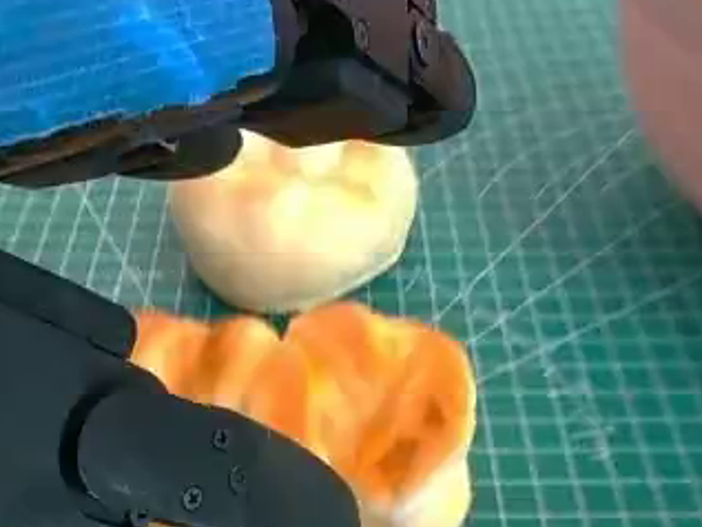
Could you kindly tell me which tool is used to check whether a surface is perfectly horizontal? A spirit level
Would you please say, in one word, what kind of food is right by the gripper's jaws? Bread
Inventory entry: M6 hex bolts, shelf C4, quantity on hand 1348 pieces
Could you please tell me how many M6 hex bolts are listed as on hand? There are 1348 pieces of M6 hex bolts on hand.
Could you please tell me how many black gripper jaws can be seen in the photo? Two jaws
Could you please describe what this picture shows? A black robot gripper with blue tape on one jaw is positioned over bread rolls on a green gridded mat, with a pink rounded object at the right edge.
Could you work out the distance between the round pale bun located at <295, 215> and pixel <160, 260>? 6.0 cm.
